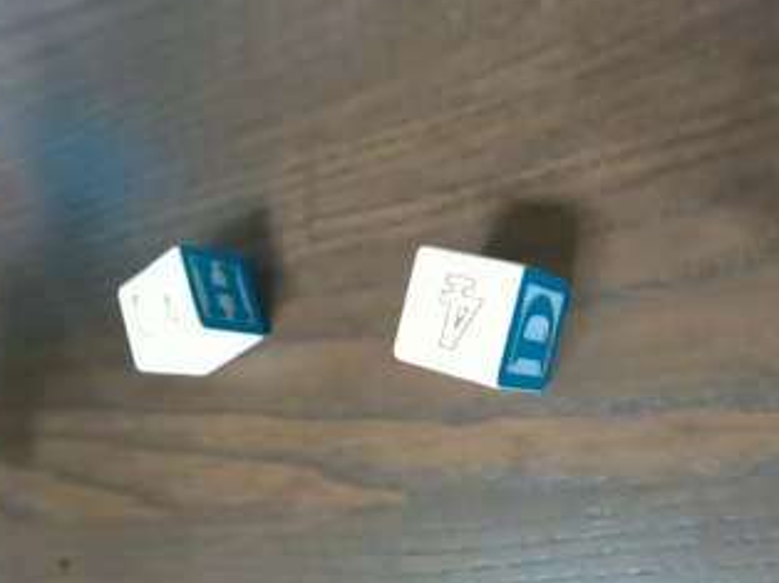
Query: What is the length of the block at (482, 306) at its widest or tallest, whichever is longer?
A) 2.2 centimetres B) 4.1 centimetres
Result: B
Query: Judging by the image, how wide do you think the block at (482, 306) is?
A) 1.7 centimetres B) 1.0 centimetres C) 2.9 centimetres
Result: C
Query: With the gripper opened to 3 centimetres, will the cube at (189, 301) fit between the fingers?
A) No B) Yes
Result: A
Query: Is the cube at (189, 301) or the block at (482, 306) the nearer one?
A) the cube B) the block
Result: B
